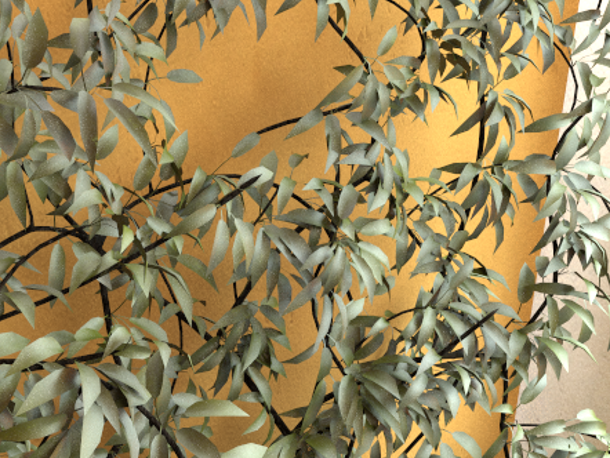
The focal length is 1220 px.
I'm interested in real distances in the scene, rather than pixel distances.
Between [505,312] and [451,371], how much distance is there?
15 centimetres

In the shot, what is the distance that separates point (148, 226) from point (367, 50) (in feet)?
2.06

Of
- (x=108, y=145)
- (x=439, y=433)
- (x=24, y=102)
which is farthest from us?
(x=439, y=433)

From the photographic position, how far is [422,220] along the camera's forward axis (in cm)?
196

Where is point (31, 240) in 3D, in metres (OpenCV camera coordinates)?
(-0.40, 0.02, 1.75)

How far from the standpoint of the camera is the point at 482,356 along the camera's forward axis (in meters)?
1.97

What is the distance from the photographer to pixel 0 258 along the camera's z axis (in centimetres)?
147

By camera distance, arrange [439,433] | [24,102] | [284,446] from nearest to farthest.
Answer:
[24,102]
[284,446]
[439,433]

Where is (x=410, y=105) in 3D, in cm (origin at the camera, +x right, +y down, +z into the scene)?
(15, -18, 184)

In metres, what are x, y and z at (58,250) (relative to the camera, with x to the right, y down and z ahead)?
(-0.32, 0.03, 1.57)

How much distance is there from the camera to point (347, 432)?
188 cm

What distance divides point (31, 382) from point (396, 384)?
739 mm

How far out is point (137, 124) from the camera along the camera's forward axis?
1.20 m

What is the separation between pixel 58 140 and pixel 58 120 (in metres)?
0.02

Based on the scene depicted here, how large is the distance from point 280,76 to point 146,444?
66 centimetres

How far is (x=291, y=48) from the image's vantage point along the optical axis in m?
2.03

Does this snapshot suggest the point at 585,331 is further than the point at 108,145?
Yes

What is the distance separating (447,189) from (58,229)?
0.65 metres

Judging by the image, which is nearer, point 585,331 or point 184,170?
point 184,170

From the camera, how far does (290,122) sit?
1.84 meters

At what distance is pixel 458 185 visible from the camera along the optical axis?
6.46 ft

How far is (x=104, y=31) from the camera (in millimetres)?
1654

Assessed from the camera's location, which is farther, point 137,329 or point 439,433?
point 439,433
